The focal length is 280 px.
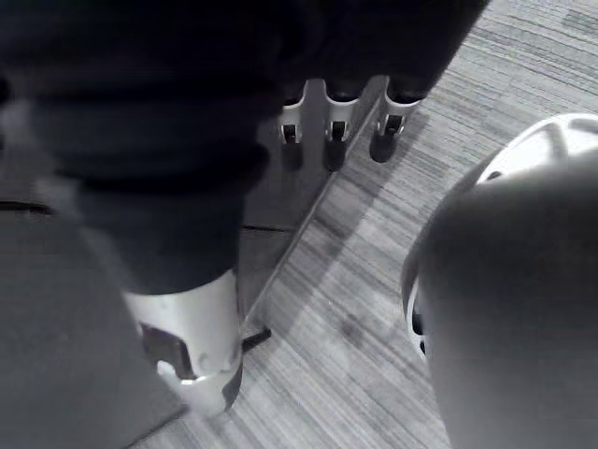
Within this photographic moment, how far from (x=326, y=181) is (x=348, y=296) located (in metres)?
0.269

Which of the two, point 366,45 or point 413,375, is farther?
point 413,375

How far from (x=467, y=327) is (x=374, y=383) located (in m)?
0.572

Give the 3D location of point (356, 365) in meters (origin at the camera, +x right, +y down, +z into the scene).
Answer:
(0.145, 0.293, 0.629)

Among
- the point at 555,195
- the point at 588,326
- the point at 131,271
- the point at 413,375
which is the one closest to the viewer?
the point at 131,271

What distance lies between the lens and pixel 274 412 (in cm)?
71.3

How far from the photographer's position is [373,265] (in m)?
0.628

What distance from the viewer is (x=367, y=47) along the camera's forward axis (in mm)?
62

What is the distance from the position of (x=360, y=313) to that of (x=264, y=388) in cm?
32.7

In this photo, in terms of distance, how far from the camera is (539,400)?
0.301 feet

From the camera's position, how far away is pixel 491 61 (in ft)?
1.802

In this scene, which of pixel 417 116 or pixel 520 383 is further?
pixel 417 116

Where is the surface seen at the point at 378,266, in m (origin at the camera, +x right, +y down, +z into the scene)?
(0.193, 0.071, 0.622)

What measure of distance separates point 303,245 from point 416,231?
262 millimetres

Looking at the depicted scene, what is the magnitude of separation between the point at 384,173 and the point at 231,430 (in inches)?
30.49

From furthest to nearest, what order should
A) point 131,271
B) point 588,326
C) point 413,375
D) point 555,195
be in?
point 413,375
point 555,195
point 588,326
point 131,271

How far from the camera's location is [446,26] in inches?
2.63

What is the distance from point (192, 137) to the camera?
47 millimetres

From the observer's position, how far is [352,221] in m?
0.657

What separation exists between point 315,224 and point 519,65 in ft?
1.649

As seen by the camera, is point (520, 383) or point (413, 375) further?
point (413, 375)

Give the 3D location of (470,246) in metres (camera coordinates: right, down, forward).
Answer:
(0.085, 0.006, 0.134)

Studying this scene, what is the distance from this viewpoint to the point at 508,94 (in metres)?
0.534
